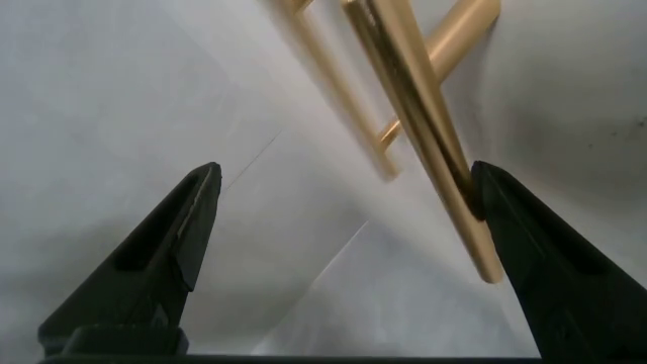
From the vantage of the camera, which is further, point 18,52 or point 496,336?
point 496,336

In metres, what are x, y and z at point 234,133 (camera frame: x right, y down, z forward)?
(-0.150, -0.079, 0.565)

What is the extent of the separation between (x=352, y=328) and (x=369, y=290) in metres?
0.09

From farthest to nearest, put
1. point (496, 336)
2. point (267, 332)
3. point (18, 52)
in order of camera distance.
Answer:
point (267, 332)
point (496, 336)
point (18, 52)

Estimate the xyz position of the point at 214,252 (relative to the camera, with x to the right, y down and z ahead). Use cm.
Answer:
(-21.2, 14.2, 65.5)

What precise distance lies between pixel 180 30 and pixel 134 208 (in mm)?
281

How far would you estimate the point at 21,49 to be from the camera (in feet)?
1.20

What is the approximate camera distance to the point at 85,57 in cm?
40.2

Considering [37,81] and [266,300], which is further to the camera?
[266,300]

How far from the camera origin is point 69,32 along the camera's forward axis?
381mm

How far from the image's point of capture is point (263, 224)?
0.69m

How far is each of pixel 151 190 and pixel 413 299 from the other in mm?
572

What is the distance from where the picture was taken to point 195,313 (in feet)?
2.29

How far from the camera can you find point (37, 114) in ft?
1.32

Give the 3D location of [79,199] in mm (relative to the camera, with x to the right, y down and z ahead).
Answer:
(-350, 28, 474)

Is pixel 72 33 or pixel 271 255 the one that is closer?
pixel 72 33

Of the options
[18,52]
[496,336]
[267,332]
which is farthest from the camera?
[267,332]

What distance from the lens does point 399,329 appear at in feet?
2.33

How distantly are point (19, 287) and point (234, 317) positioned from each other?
0.41m

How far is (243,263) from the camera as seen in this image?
0.71 meters

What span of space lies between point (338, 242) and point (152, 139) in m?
0.52

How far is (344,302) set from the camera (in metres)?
0.81

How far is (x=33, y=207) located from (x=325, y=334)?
624mm
